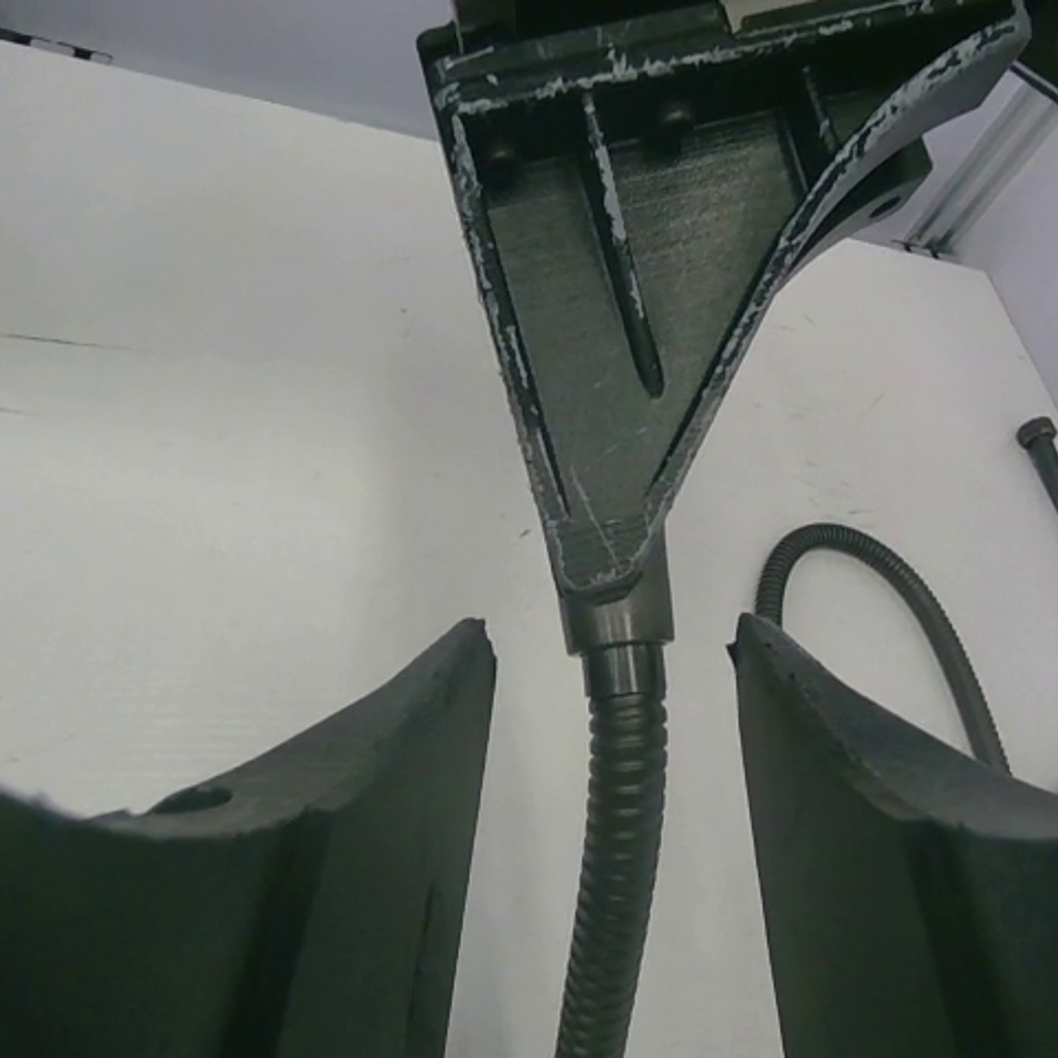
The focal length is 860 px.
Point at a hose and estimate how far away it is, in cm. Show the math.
Position in the image: (618, 838)
Edge pixels: (585, 847), (657, 852)
Size in pixels = sqrt((657 - 585)^2 + (852 - 847)^2) = 72 px
True size: about 1.3 cm
Distance = focal length * true size / size in pixels = 860 * 1.3 / 72 = 15.5 cm
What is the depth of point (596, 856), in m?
0.151
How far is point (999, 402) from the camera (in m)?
0.625
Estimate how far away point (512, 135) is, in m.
0.139
